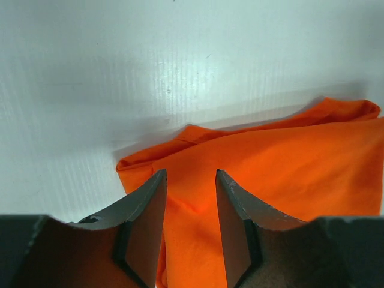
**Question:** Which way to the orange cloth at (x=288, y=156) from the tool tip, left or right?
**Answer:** right

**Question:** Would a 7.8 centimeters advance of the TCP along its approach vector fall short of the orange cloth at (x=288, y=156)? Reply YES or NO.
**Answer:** NO

